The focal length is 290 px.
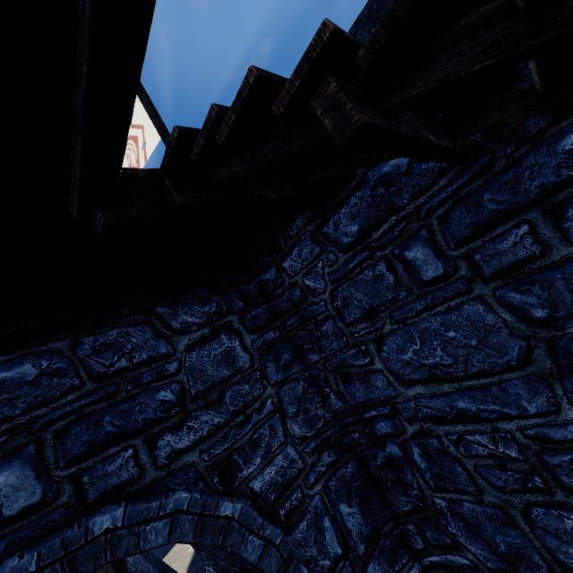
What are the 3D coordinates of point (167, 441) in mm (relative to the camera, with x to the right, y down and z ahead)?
(-1061, 1389, 2562)

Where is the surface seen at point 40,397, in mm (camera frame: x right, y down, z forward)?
(-1915, 869, 2232)

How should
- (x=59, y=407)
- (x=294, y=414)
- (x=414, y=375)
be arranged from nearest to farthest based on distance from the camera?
(x=59, y=407) → (x=414, y=375) → (x=294, y=414)

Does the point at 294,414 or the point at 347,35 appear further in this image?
the point at 294,414

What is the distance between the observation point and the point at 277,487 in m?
2.90

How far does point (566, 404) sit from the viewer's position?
210cm

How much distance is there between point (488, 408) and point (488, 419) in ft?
0.35

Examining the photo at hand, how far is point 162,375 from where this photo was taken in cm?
279

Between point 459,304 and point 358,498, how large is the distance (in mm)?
2558

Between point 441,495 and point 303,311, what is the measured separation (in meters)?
2.42

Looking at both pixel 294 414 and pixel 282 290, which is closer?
pixel 294 414

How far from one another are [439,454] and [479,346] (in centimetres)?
130

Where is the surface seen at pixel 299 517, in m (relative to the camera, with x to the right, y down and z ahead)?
(0.13, 2.33, 2.88)

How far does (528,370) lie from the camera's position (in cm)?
220

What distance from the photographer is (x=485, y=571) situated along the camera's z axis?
2.88m

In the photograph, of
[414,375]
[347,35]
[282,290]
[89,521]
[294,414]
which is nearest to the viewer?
[347,35]

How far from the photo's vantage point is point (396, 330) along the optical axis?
2.85 m

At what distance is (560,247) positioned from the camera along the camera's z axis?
190cm

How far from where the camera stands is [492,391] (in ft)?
7.89

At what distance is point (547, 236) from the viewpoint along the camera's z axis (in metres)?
1.93

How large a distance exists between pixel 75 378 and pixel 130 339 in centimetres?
52

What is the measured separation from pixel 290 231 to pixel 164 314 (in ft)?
5.59

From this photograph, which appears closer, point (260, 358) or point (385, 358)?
point (385, 358)
